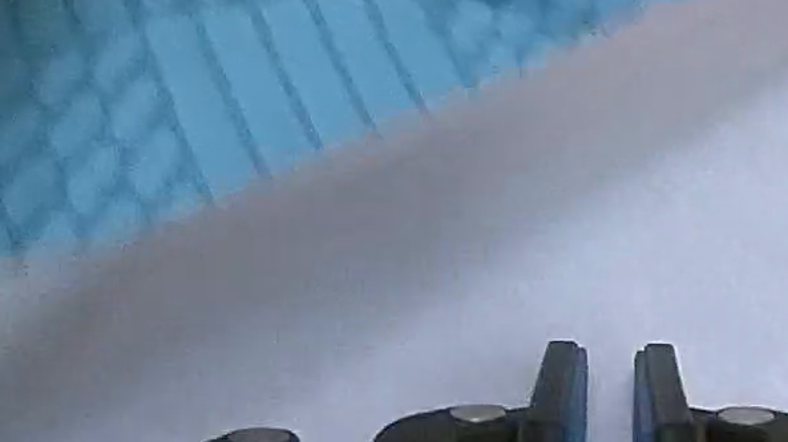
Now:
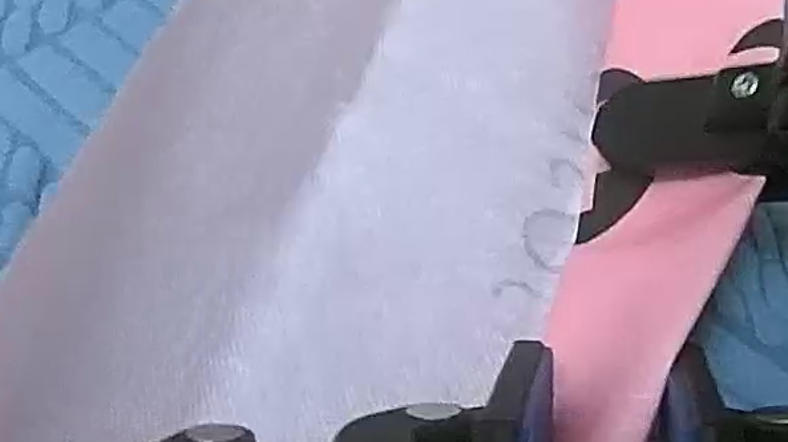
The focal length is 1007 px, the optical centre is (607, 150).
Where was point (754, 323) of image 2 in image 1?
out of view
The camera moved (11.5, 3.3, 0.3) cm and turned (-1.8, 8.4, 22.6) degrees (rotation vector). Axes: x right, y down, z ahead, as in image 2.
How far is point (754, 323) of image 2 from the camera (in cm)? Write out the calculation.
Match in image 1: out of view, so can't triangulate
Depth by eye ≈ 24.2 cm
